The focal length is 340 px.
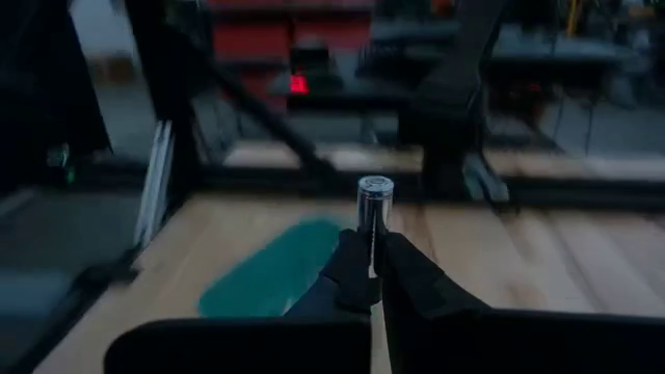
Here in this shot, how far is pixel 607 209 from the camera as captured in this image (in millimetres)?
439

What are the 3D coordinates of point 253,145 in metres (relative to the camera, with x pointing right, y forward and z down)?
(-0.145, 0.592, -0.075)

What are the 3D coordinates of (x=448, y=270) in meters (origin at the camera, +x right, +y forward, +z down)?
(0.117, 0.351, 0.085)

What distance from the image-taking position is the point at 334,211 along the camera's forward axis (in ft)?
1.47

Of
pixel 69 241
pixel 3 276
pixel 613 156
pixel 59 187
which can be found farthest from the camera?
pixel 613 156

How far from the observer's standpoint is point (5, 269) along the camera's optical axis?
1.186ft

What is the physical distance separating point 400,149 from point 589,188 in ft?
0.92

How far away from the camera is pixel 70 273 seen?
0.35m

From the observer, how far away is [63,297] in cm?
32.7

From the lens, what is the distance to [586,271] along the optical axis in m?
0.35

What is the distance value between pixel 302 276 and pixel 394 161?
0.890ft

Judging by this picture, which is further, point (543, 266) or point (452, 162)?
point (452, 162)

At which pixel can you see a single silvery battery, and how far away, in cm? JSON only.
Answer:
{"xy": [373, 211], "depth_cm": 9.9}

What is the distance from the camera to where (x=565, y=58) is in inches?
26.15

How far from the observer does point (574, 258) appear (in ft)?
1.19

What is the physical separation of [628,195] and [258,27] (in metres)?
1.98

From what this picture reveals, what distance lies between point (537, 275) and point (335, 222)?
21.4cm

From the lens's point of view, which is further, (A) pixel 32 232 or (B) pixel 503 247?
(A) pixel 32 232
